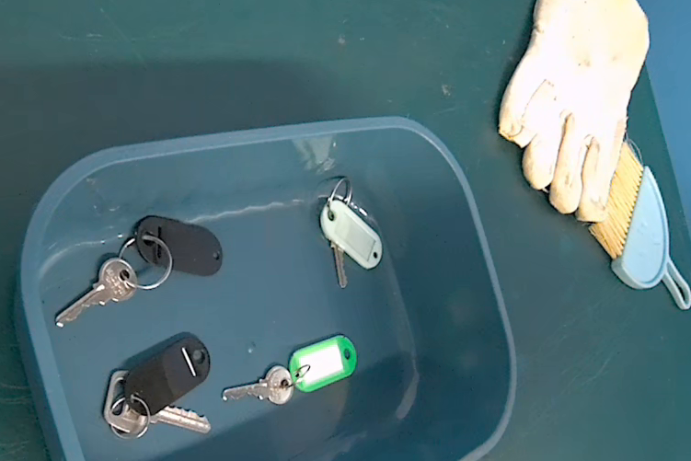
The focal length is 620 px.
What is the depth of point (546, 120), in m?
0.475
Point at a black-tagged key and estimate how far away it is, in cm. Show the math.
Pixel: (193, 244)
Endpoints: (136, 237), (222, 255)
Size in the image = sqrt((222 - 136)^2 + (255 - 237)^2) = 88 px
Actual size ≈ 4.3 cm
Depth = focal length * actual size / size in the image = 620 * 4.3 / 88 = 30.3 cm
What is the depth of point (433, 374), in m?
0.368
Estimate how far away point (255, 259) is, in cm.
32.4
